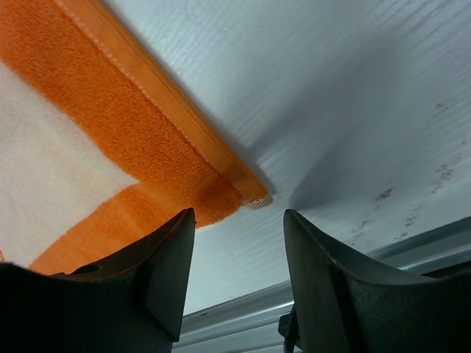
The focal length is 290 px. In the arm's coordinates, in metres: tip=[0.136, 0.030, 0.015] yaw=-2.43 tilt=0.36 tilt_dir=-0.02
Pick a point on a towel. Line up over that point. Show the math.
Towel: pixel (108, 148)
Where the gripper would land: (243, 205)
Offset right in the image ≈ -0.074 m
Offset up in the image ≈ 0.026 m
Image right, in the arm's axes = (cos(yaw), sin(yaw)) = (cos(-2.43), sin(-2.43)) = (-0.757, -0.653)
Image up, in the arm's axes = (-sin(yaw), cos(yaw)) = (0.653, -0.757)
Move = offset right × image right + offset up × image up = -0.074 × (-0.757, -0.653) + 0.026 × (0.653, -0.757) = (0.073, 0.029) m
Target = tip + move = (0.136, 0.030) + (0.073, 0.029) = (0.209, 0.059) m
Length of the move = √(0.073² + 0.029²) = 0.079 m
Lined up before the move (within 0.02 m)? 0.079 ≥ 0.02, so no
